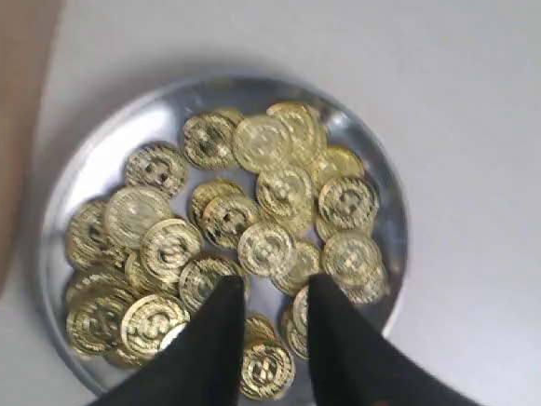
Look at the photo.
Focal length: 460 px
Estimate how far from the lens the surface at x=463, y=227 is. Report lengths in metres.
0.298 metres.
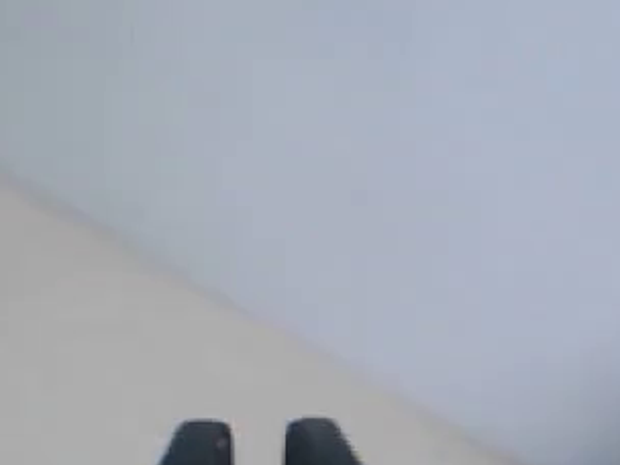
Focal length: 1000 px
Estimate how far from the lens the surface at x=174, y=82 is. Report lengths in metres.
0.687 metres.
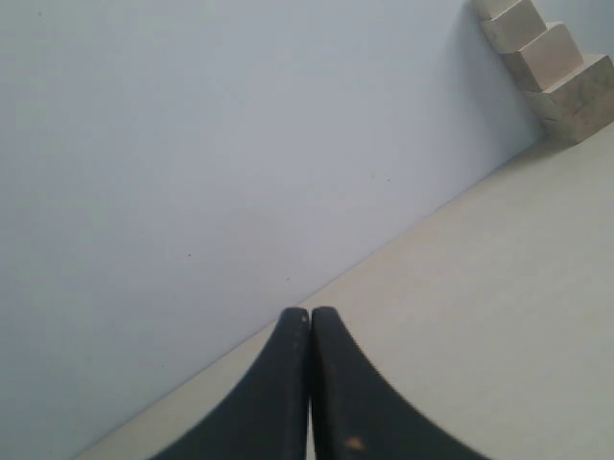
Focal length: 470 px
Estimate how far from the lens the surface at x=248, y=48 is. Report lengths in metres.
0.560 metres.
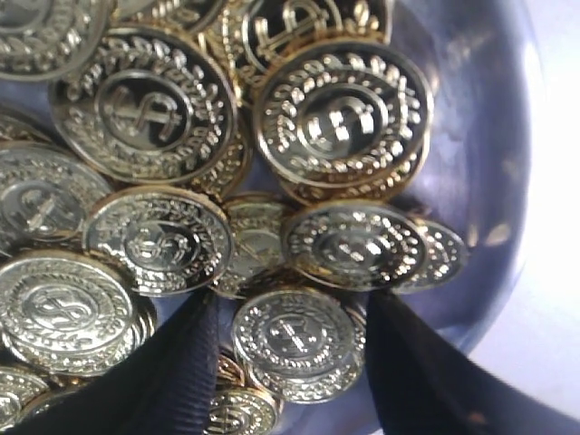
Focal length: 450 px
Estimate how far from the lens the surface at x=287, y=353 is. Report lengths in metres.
0.130 metres.
